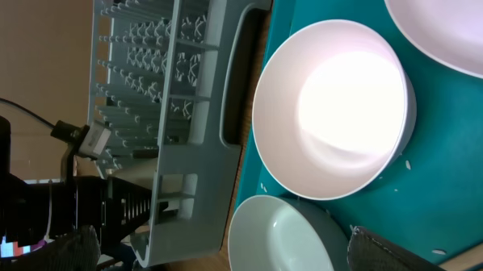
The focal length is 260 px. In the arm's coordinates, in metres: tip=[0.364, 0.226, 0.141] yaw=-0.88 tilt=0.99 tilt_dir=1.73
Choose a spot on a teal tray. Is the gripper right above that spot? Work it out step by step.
Teal tray: at (426, 214)
Spot straight below the gripper: (390, 195)
Error right in the image ~ 0.021 m
Error up in the image ~ -0.009 m
Image right, in the arm's axes = (cos(yaw), sin(yaw)) = (cos(-0.88), sin(-0.88)) = (0.637, -0.771)
Image up, in the arm's axes = (-sin(yaw), cos(yaw)) = (0.771, 0.637)
Move = error right * image right + error up * image up = 0.021 * (0.637, -0.771) + (-0.009) * (0.771, 0.637) = (0.006, -0.022) m
Goal = tip + move = (0.364, 0.226) + (0.006, -0.022) = (0.370, 0.204) m
Distance to move = sqrt(0.006**2 + (-0.022)**2) = 0.023 m
Lined up (within 0.02 m)? 0.023 >= 0.02, so no
